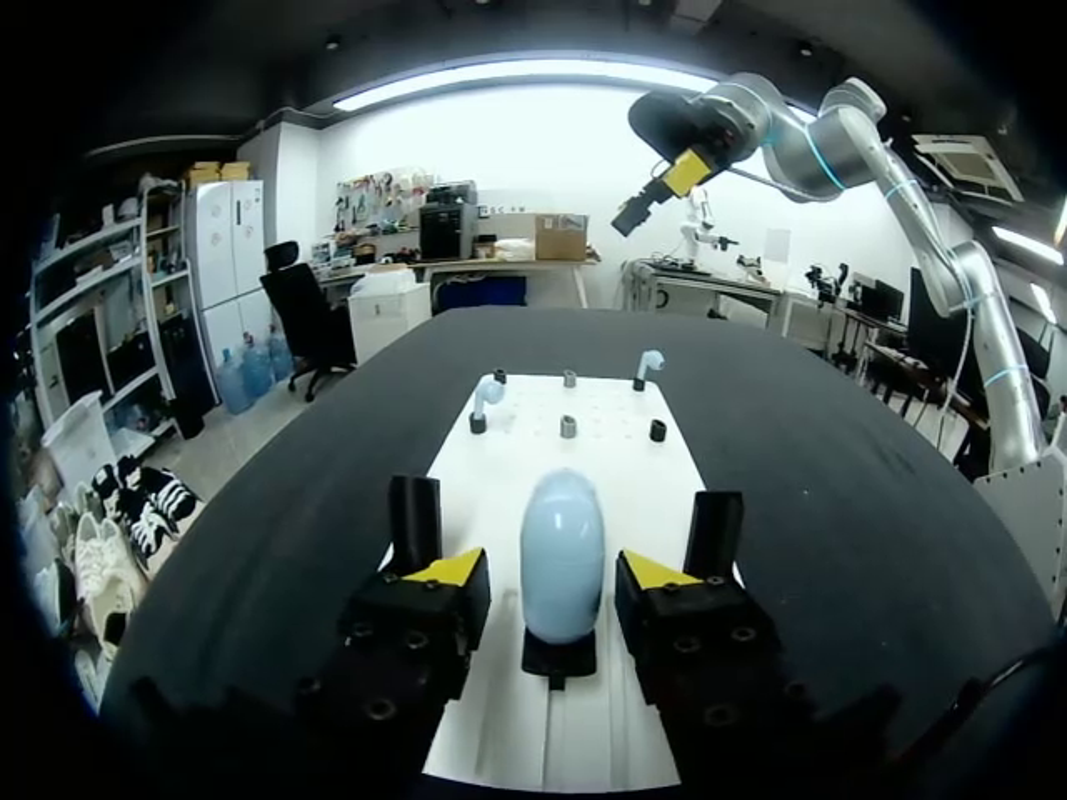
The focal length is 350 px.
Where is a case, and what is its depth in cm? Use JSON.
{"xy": [564, 559], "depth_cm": 8.3}
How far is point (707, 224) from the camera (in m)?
2.19
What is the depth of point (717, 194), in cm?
239.1
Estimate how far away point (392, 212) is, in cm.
257.0
